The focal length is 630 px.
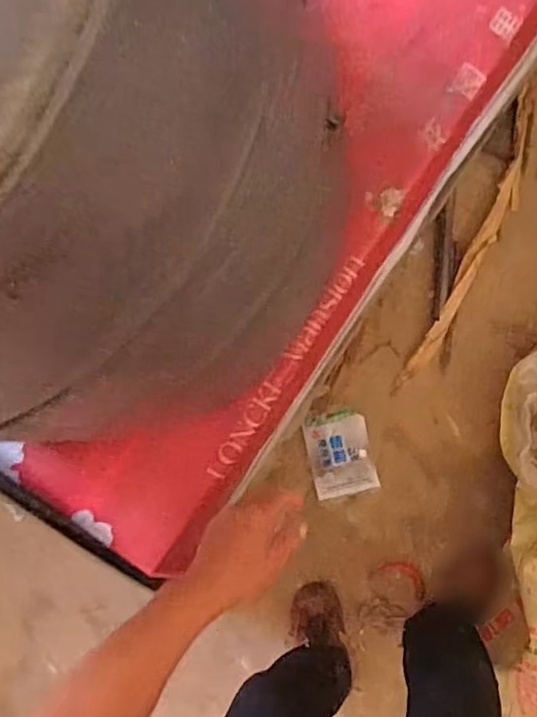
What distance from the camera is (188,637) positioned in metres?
0.43

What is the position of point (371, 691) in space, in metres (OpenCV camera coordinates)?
(0.181, 0.607, 1.030)

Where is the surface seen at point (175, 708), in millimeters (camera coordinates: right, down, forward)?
(-171, 633, 1072)

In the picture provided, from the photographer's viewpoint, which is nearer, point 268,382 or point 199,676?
point 268,382

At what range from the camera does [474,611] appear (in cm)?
99.1

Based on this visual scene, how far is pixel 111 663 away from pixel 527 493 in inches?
29.79

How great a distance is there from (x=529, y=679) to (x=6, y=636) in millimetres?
902

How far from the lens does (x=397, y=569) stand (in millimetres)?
1042

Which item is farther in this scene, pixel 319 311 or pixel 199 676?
pixel 199 676

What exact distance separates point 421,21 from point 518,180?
404mm

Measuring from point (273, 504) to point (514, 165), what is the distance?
0.80 metres

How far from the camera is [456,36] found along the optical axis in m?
0.75

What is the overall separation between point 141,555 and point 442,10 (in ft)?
2.19

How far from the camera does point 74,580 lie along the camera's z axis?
1.11 meters

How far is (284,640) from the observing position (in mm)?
1055

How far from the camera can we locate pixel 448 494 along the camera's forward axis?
41.11 inches

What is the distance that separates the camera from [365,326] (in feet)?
3.60

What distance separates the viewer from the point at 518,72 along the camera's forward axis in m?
0.77

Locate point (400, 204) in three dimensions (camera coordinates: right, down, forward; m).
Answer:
(0.148, -0.153, 0.717)

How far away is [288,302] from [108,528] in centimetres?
32.0

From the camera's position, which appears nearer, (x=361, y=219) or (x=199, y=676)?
(x=361, y=219)
